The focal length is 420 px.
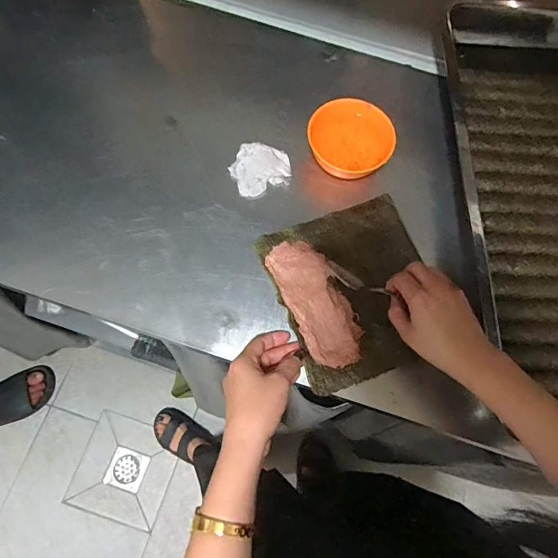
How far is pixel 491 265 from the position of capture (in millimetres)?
476

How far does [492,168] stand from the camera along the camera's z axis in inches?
20.73

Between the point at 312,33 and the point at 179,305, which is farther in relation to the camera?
the point at 312,33

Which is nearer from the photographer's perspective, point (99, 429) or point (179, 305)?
point (179, 305)

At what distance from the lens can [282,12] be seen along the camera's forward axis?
64.8 cm

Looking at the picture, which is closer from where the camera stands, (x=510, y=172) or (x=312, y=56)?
(x=510, y=172)

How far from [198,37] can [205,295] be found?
401 millimetres

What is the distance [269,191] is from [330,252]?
0.110 meters

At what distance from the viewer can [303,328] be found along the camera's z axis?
45.6cm

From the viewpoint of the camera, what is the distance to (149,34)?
24.06 inches

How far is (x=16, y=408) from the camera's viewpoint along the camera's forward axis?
1179 millimetres

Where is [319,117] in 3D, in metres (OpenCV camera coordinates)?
(0.051, -0.203, 0.524)

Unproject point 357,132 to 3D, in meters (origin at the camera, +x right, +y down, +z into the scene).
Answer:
(0.100, -0.187, 0.531)

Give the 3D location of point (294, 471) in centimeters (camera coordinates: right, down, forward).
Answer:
(4.3, 53.5, 115.8)

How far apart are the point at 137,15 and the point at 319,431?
3.333 feet

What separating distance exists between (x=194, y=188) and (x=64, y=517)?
42.24 inches

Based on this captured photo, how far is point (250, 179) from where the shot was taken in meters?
0.529

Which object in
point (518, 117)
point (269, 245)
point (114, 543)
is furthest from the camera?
point (114, 543)

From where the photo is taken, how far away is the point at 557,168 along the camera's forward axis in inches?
21.02

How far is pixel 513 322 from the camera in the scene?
460 mm

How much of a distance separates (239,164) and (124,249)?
179mm

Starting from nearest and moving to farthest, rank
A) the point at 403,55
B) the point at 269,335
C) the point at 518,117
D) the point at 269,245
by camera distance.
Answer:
the point at 269,335 → the point at 269,245 → the point at 518,117 → the point at 403,55

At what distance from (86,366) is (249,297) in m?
0.930
